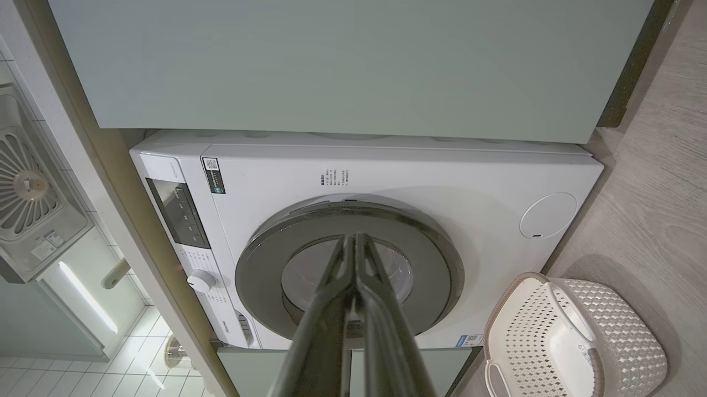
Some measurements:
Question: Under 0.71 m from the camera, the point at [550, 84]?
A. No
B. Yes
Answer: B

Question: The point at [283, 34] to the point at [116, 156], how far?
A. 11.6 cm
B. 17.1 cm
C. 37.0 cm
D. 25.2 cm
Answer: C

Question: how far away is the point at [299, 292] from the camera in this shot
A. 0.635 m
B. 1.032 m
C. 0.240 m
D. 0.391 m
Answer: A

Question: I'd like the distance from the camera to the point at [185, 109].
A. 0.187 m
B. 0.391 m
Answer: B

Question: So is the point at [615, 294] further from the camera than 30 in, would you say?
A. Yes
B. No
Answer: B

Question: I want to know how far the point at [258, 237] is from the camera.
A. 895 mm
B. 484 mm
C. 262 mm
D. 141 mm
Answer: B

